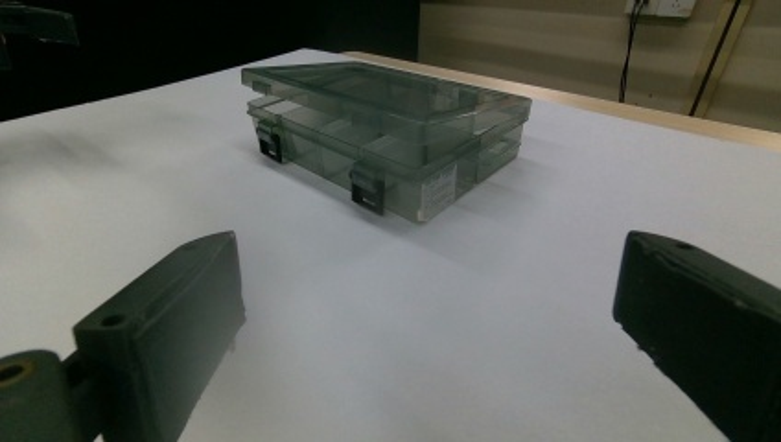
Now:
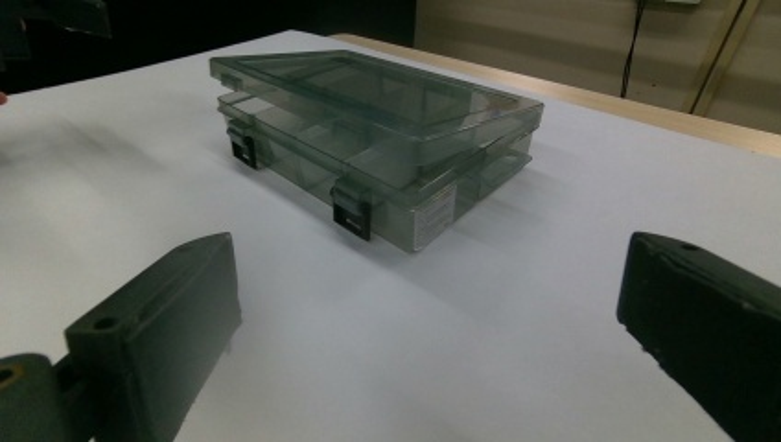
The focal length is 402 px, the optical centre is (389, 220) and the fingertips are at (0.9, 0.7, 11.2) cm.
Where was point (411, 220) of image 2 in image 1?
[418, 192]
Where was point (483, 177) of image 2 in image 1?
[480, 159]
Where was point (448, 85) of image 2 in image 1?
[449, 87]
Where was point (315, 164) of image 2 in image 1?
[335, 152]
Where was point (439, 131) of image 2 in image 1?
[441, 117]
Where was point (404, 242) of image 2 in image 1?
[412, 214]
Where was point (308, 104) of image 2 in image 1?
[330, 102]
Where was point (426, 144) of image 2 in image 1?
[430, 127]
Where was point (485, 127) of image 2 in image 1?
[481, 116]
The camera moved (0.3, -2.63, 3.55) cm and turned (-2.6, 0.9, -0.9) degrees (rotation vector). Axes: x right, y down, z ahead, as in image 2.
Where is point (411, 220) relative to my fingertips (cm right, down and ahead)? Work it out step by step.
Same point in image 1: (418, 192)
Lens distortion: small
Corrected for the turn = (418, 192) rotated by (2.6, -0.9, 0.9) degrees = (412, 174)
Shift in y = 174 - 220 = -46 px
Pixels from centre = 174 - 220 = -46 px
Depth = (focal length · move down - pixels from centre · move ahead) / shift = (402 · (-2.63) - (-46) · 3.55) / (-46) = (-1057.26 - (-163.3)) / (-46) = -893.96 / (-46) = 19.4 cm
Right of the camera = (x - centre x) · depth / focal length = (411 - 389) · 19.4 / 402 = 1.1 cm
Down from the camera = (y - centre y) · depth / focal length = (220 - 220) · 19.4 / 402 = 0.0 cm
Offset = (right, down, depth) - fingertips = (1.1, 0.0, 19.4) - (0.9, 0.7, 11.2) = (0.2, -0.7, 8.2) cm
If I closed now, would that point be between the fingertips? no
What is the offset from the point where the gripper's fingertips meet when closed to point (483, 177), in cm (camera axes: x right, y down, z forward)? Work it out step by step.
Same point in image 1: (480, 159)
Lens distortion: small
Corrected for the turn = (480, 159) rotated by (2.6, -0.9, 0.9) degrees = (475, 142)
Shift in y = 142 - 177 = -35 px
Pixels from centre = 142 - 220 = -78 px
Depth = (focal length · move down - pixels from centre · move ahead) / shift = (402 · (-2.63) - (-78) · 3.55) / (-35) = (-1057.26 - (-276.9)) / (-35) = -780.36 / (-35) = 22.3 cm
Right of the camera = (x - centre x) · depth / focal length = (483 - 389) · 22.3 / 402 = 5.2 cm
Down from the camera = (y - centre y) · depth / focal length = (177 - 220) · 22.3 / 402 = -2.4 cm
Offset = (right, down, depth) - fingertips = (5.2, -2.4, 22.3) - (0.9, 0.7, 11.2) = (4.3, -3.1, 11.1) cm
If I closed now, would that point be between the fingertips? no
